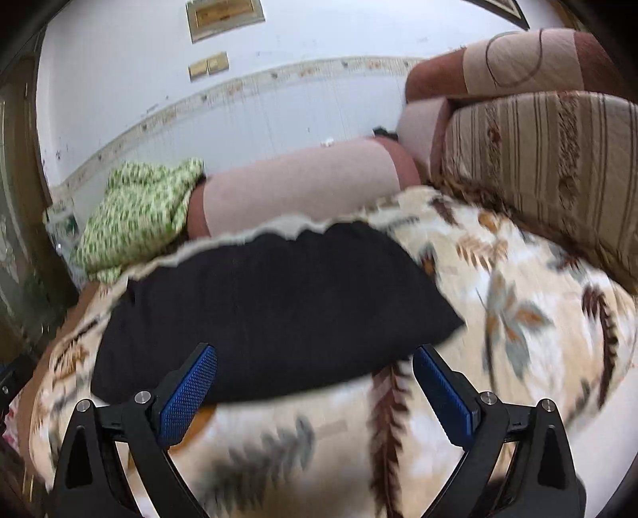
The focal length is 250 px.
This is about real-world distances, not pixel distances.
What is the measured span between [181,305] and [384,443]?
0.250 metres

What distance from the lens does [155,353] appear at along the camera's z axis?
8.20 inches

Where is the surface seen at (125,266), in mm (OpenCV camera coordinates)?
(-650, -28, 654)

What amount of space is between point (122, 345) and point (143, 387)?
0.224 feet

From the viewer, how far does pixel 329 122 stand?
0.848m

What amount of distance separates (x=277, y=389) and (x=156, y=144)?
3.473ft

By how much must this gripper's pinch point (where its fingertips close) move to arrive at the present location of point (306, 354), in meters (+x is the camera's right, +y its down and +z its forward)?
(-0.009, 0.034, 0.081)

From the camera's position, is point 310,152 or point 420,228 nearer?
point 420,228

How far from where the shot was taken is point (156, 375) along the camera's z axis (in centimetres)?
19.8

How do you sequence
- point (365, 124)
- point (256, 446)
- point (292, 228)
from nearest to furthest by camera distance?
point (256, 446), point (292, 228), point (365, 124)

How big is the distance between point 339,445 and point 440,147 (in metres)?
0.853

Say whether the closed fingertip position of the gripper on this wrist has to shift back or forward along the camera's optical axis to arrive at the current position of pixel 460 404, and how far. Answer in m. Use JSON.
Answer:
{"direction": "back", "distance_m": 0.065}

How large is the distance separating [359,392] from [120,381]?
280mm

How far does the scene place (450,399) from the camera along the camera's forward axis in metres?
0.071

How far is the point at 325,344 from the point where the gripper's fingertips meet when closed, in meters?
0.089

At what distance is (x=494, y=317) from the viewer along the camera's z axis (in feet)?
0.766

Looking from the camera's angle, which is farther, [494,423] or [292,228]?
[292,228]

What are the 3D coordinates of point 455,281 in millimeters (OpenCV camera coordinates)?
(209, 11, 322)

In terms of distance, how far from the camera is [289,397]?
0.233 metres

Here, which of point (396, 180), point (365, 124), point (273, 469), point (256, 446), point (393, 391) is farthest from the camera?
point (365, 124)

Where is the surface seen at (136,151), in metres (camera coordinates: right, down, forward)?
(-0.768, -0.532, 0.748)

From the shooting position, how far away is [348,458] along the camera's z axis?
6.52 inches

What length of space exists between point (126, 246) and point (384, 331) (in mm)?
765

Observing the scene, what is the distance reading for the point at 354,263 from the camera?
26.8cm

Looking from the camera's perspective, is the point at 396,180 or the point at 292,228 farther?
the point at 396,180

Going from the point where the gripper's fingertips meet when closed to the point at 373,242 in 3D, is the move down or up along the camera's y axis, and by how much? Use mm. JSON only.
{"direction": "up", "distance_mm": 78}

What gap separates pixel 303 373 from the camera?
0.210 meters
